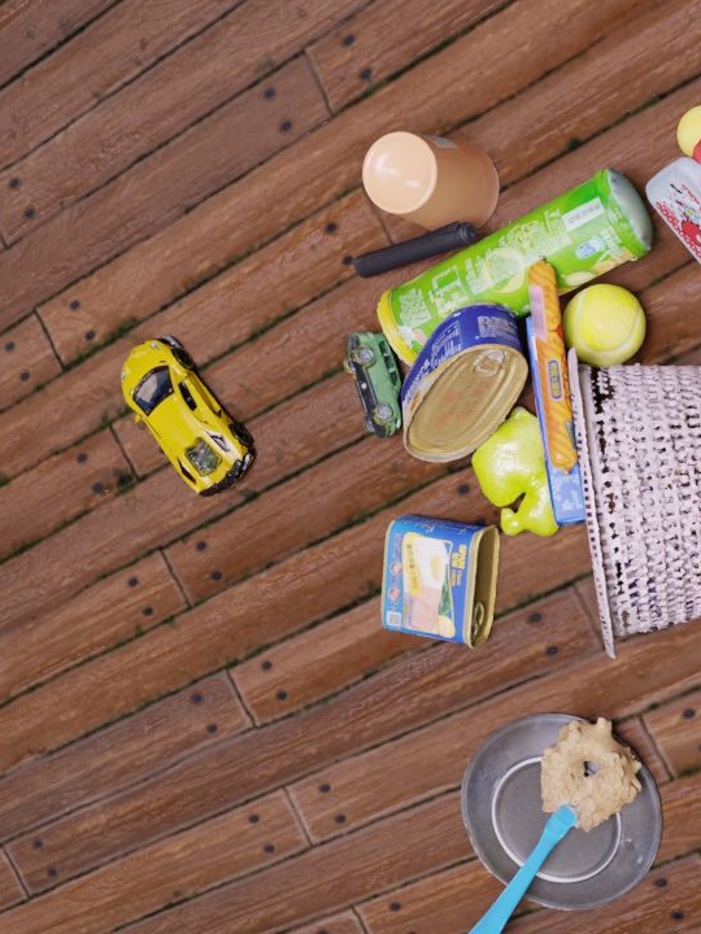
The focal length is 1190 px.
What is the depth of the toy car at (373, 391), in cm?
99.7
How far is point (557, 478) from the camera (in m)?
0.912
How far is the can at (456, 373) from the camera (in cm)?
93.9
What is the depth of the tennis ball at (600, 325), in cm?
92.7
